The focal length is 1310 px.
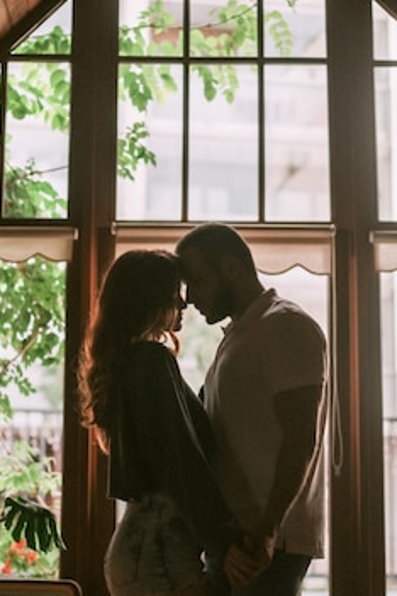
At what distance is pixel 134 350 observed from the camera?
2.65 meters

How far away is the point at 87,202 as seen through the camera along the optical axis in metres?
5.35

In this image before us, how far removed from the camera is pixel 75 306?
5.30 meters

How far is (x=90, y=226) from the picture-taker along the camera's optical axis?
532 centimetres

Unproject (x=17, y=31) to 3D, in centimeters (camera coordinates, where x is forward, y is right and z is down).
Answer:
(544, -76, -112)

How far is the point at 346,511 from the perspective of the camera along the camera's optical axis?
17.1 ft

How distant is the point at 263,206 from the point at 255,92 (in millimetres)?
502

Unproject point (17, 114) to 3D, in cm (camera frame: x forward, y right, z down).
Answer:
(542, -75, -76)

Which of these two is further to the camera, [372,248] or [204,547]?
[372,248]

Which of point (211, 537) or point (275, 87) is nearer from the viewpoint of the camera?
point (211, 537)

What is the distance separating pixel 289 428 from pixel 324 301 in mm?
2684

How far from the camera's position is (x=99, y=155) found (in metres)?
5.39

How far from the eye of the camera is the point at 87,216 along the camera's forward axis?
5.33 m

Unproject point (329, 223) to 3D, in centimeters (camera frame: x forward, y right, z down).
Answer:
(534, 54, -30)

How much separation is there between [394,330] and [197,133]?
45.1 inches

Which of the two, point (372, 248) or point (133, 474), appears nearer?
point (133, 474)

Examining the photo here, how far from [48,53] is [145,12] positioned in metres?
0.45

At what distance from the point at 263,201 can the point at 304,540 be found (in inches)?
111

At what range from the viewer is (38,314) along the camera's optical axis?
5415 millimetres

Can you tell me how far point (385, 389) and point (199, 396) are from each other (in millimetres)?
2397

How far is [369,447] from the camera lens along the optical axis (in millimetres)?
5252
